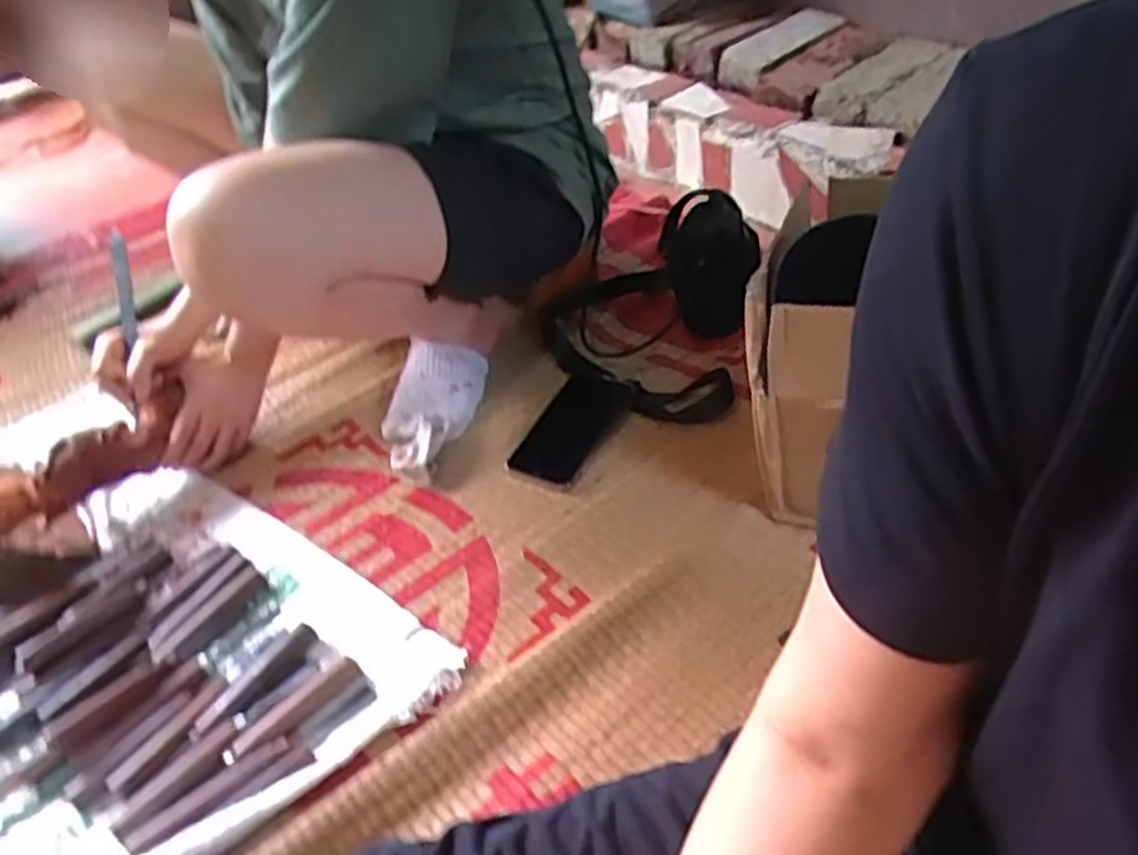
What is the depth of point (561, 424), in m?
0.868
